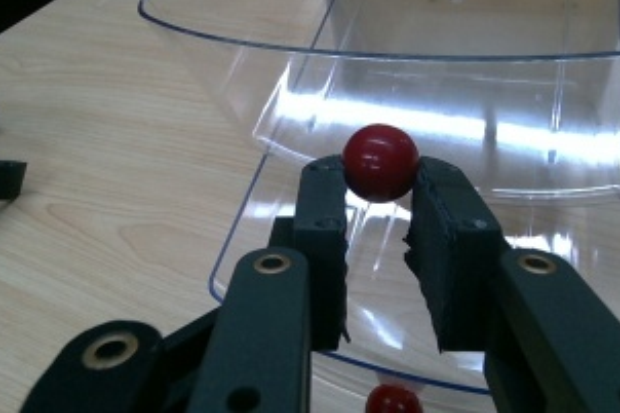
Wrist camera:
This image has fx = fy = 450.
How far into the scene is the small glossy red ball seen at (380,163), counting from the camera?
roughly 10.1 centimetres
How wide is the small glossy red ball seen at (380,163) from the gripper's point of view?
roughly 1.7 centimetres
